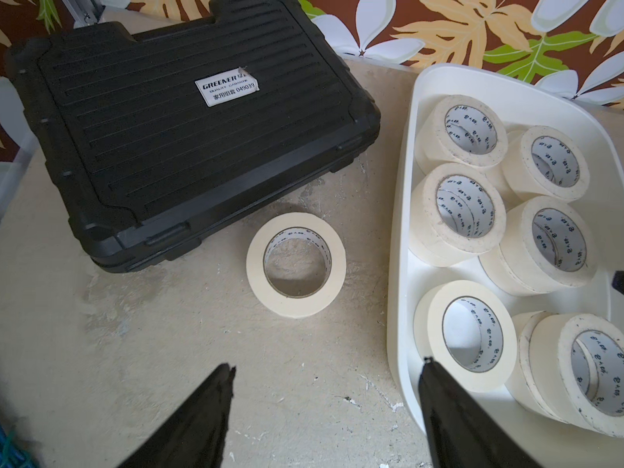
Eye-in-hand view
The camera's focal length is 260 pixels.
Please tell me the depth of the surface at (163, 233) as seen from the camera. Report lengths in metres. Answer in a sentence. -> The surface at (163, 233) has a depth from the camera of 0.272 m.
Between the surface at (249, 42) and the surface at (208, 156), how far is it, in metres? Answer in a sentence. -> The surface at (208, 156) and the surface at (249, 42) sit about 0.173 m from each other.
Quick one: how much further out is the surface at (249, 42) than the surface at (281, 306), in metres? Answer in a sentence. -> Seen from the camera, the surface at (249, 42) lies further off than the surface at (281, 306) by about 0.062 m.
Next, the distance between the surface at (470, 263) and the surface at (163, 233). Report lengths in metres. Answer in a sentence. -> The surface at (470, 263) and the surface at (163, 233) are 0.392 m apart.
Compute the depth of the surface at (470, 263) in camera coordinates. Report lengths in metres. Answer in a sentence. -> As far as I can tell, the surface at (470, 263) is 0.366 m from the camera.
